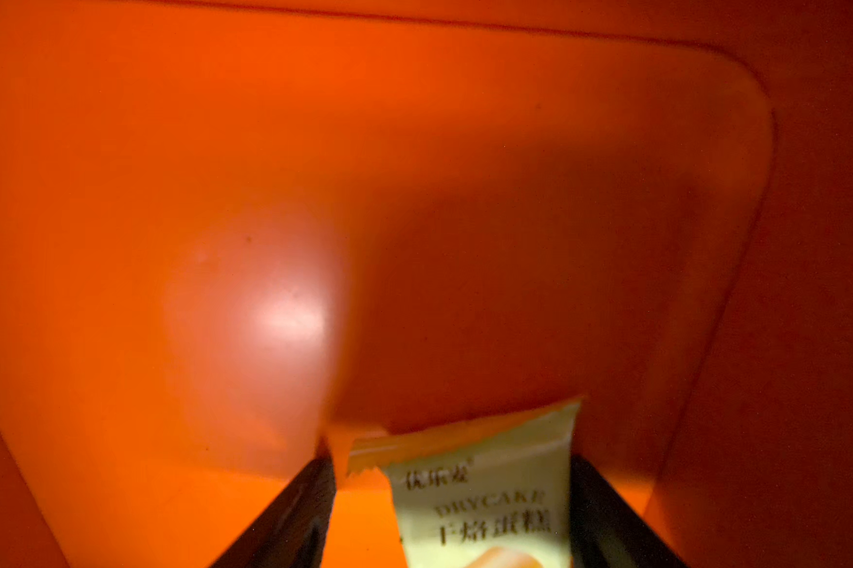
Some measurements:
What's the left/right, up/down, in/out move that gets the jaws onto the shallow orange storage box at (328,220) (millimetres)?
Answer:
25 mm left, 69 mm up and 4 mm forward
